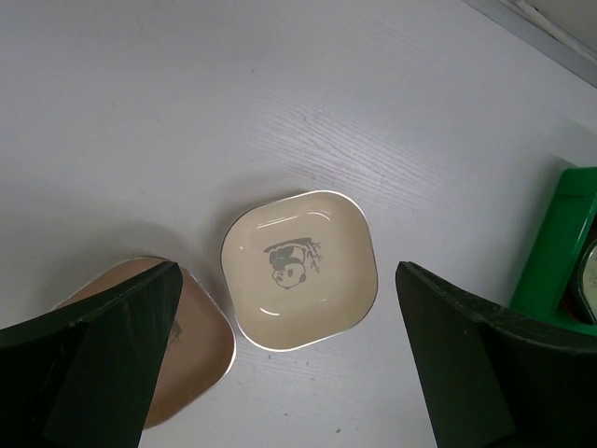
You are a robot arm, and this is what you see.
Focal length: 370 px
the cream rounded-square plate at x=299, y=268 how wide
around 5.9 in
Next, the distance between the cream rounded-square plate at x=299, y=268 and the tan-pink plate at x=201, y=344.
around 4.8 in
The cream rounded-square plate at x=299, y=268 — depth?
around 14.7 in
